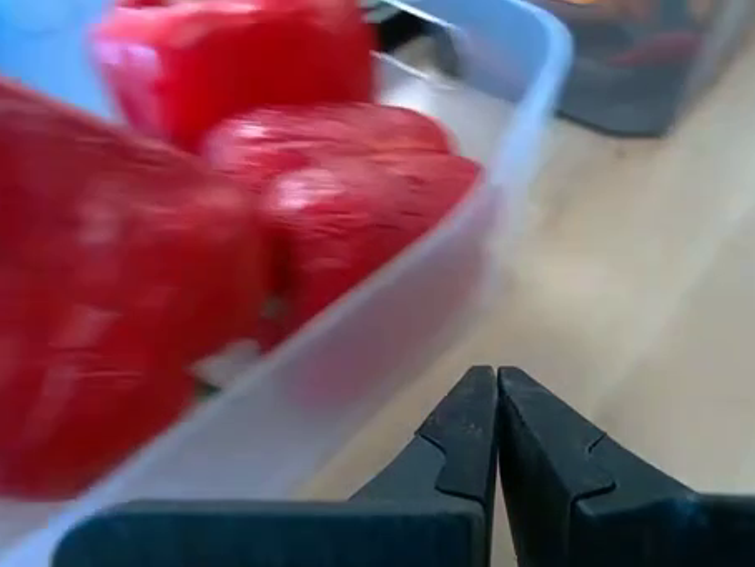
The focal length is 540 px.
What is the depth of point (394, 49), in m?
0.271
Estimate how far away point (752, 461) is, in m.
0.143
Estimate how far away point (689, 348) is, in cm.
16.5
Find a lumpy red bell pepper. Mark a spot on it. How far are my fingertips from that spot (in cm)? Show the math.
Where the fingertips would meet: at (501, 395), depth ≈ 11.0 cm
Lumpy red bell pepper: at (202, 60), depth ≈ 12.6 cm
Forward = object depth − fingertip depth = 12.6 − 11.0 = 1.6 cm
Right of the fingertips ≈ -6.9 cm
Down from the fingertips ≈ -7.6 cm
Distance = √(forward² + right² + down²) = √(1.6² + (-6.9)² + (-7.6)²) = 10.4 cm
